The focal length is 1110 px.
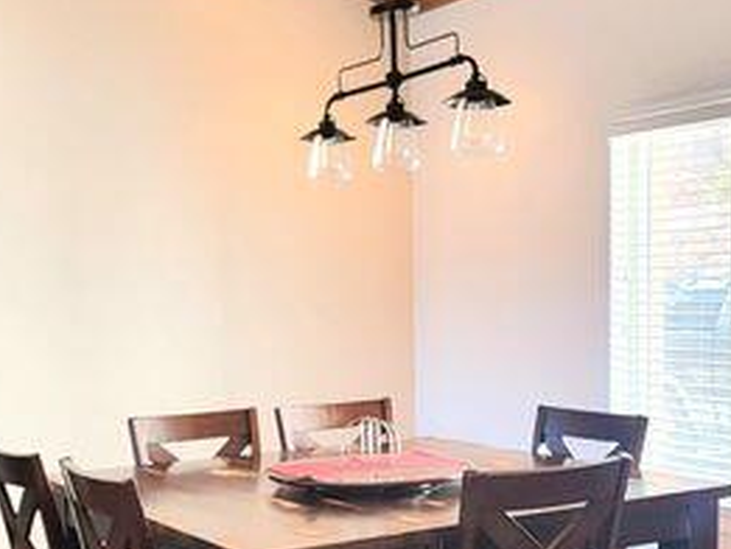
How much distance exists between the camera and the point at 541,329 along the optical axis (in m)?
4.57

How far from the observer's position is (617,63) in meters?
4.21

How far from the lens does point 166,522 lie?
234 centimetres

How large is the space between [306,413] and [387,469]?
32.2 inches

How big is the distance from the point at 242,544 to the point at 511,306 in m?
2.82

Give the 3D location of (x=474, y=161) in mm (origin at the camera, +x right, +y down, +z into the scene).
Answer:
(488, -496, 4981)

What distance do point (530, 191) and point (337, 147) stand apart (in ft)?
5.59

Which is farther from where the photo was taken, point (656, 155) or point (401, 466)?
point (656, 155)

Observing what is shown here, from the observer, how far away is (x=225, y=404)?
499cm

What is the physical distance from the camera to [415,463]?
291cm

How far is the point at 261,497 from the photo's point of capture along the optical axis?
2.63 metres

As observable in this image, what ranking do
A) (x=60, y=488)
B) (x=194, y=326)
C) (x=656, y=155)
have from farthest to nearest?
(x=194, y=326) → (x=656, y=155) → (x=60, y=488)

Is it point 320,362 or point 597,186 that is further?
point 320,362

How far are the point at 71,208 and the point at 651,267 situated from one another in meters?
2.33

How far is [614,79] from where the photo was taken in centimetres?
422

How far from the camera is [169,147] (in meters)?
4.86

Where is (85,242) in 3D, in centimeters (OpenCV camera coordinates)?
(-115, -12, 465)

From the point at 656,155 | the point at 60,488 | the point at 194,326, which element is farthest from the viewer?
the point at 194,326

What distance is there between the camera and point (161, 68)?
4.85m

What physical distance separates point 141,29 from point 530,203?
1.79 m

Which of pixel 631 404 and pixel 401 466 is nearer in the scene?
pixel 401 466

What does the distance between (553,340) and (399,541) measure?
2.44 m

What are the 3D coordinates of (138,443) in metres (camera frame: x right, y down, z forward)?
(-0.67, 0.50, 3.27)
